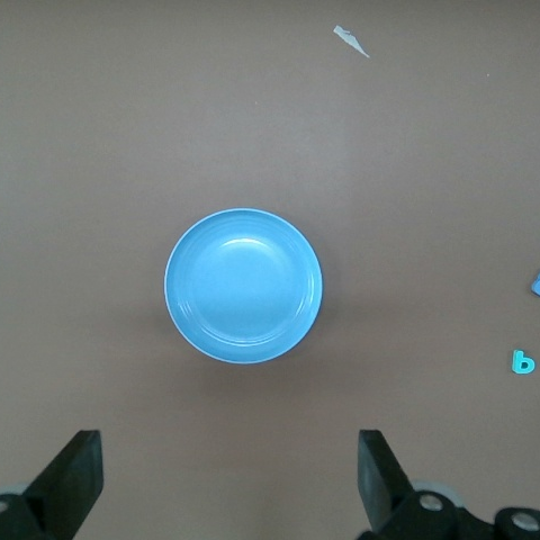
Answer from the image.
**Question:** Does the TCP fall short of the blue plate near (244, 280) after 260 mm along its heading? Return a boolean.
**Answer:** true

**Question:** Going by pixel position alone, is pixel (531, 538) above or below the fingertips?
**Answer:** below

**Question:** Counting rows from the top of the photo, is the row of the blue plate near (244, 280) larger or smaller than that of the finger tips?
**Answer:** smaller

